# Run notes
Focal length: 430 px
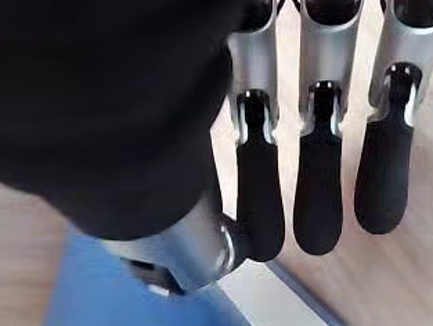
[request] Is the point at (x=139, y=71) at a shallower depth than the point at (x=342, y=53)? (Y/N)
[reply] Y.
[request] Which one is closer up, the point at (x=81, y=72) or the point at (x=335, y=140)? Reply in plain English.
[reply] Between the point at (x=81, y=72) and the point at (x=335, y=140), the one closer to the camera is the point at (x=81, y=72).
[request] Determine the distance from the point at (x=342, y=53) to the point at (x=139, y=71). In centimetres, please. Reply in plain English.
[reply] The point at (x=342, y=53) and the point at (x=139, y=71) sit about 8.3cm from each other.
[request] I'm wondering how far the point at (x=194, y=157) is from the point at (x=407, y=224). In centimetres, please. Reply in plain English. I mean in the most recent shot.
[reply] The actual distance between the point at (x=407, y=224) and the point at (x=194, y=157) is close to 8.5cm.
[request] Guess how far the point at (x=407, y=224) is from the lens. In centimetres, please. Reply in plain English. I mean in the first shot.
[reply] Measured from the camera, the point at (x=407, y=224) is 12.6cm away.
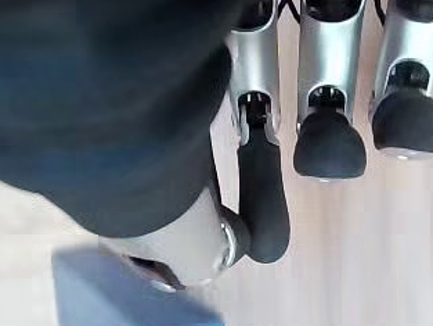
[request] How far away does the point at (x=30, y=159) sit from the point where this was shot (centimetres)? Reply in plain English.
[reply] Relative to the camera, the point at (x=30, y=159) sits at a depth of 6.5cm.
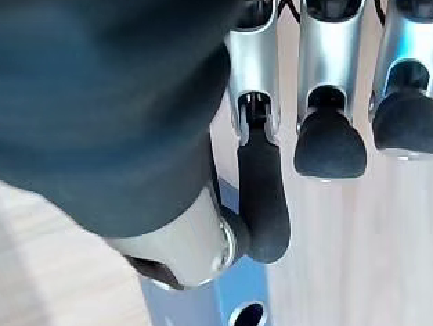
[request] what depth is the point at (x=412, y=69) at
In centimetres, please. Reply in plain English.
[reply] The distance from the camera to the point at (x=412, y=69) is 12.1cm.
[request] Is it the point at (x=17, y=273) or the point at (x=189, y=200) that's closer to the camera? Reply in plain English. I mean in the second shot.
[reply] In the comparison between the point at (x=17, y=273) and the point at (x=189, y=200), the closer to the camera is the point at (x=189, y=200).
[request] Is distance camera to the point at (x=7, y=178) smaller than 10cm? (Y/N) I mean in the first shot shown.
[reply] Y.
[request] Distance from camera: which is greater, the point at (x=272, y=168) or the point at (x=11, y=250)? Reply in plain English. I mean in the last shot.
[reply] For the point at (x=272, y=168) versus the point at (x=11, y=250), the deeper object is the point at (x=11, y=250).
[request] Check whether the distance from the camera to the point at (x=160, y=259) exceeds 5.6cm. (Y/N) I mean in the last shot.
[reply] Y.
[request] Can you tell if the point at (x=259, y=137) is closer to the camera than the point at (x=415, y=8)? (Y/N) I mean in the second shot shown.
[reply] N.
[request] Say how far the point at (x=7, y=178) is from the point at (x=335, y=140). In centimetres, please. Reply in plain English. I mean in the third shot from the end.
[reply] A string stretched from the point at (x=7, y=178) to the point at (x=335, y=140) would measure 9.5cm.
